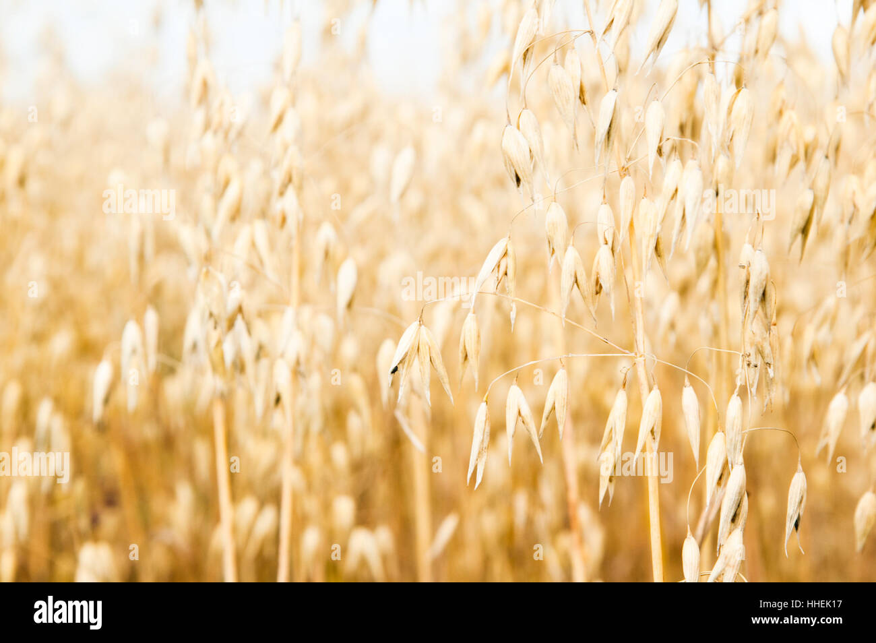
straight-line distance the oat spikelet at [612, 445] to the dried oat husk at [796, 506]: 5cm
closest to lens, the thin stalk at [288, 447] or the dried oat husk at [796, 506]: the dried oat husk
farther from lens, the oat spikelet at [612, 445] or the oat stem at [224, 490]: the oat stem
